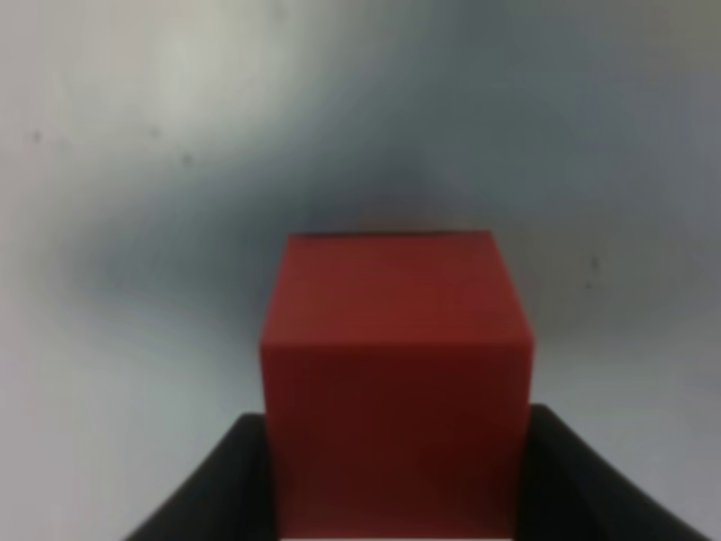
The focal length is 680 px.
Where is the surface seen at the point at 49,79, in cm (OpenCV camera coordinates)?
(-6.5, -4.0, 14.3)

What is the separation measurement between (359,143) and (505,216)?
0.037 metres

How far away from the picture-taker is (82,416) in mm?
174

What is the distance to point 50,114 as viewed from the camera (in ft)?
0.478

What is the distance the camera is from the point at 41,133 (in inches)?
5.80

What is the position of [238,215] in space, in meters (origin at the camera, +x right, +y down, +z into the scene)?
(-0.028, -0.012, 0.154)

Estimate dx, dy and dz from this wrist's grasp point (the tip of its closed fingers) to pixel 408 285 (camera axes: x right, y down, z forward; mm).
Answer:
(6, -27, 14)

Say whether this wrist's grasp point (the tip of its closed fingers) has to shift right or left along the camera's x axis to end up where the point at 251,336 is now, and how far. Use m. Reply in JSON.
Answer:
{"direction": "left", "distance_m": 0.029}

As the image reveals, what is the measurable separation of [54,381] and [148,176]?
2.33 inches

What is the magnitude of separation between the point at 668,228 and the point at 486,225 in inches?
1.60

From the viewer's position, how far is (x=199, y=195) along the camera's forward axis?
6.00 inches

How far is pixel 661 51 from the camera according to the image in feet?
0.463

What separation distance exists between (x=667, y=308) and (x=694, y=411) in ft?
0.103

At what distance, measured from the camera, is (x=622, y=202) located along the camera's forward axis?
15.3cm

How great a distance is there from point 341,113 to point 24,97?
66mm

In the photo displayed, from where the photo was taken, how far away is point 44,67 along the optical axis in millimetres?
142

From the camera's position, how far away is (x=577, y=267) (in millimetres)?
159

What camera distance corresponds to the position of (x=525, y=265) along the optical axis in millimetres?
159

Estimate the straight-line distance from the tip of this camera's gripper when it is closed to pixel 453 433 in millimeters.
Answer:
14

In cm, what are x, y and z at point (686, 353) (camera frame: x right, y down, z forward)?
(7.8, 2.0, 16.7)
